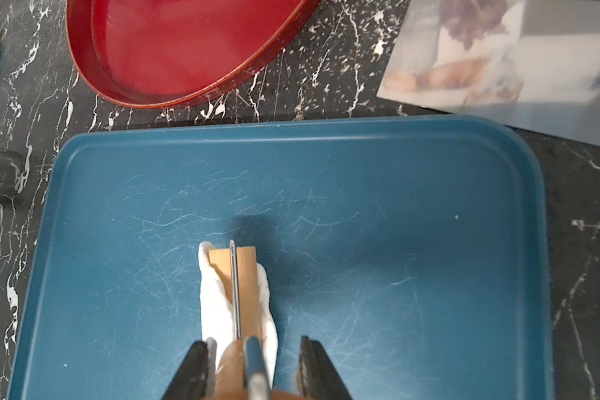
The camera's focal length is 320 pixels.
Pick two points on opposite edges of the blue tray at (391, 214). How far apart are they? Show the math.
True size: about 39.0 cm
Edges: (27, 289), (548, 284)
Size in the image = sqrt((548 - 27)^2 + (289 - 284)^2) = 521 px
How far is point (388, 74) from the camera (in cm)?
20.9
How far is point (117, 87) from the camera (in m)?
0.317
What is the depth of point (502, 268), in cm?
16.2
